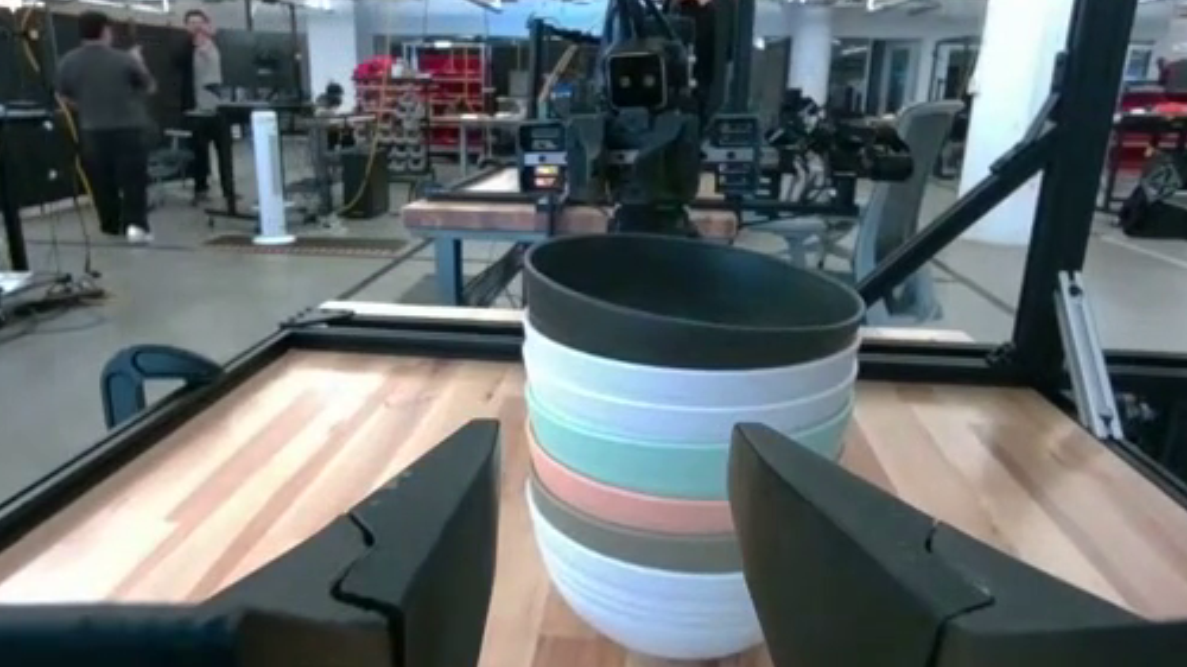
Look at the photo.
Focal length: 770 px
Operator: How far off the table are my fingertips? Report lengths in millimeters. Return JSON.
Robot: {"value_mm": 215}
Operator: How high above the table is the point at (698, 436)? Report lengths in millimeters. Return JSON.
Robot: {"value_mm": 140}
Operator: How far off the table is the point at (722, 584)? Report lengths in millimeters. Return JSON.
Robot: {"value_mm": 71}
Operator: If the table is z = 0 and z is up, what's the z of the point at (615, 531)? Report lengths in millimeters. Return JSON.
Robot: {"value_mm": 92}
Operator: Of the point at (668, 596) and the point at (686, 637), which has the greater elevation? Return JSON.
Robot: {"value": "point at (668, 596)"}
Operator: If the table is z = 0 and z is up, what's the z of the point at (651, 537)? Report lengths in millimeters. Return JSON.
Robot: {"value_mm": 93}
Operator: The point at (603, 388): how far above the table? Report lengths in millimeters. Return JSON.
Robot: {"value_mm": 154}
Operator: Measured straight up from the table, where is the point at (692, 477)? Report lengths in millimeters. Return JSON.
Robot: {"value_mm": 122}
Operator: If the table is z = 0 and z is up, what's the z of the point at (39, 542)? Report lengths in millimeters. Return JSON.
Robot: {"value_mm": 0}
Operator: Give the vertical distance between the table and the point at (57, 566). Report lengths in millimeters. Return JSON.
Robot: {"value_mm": 0}
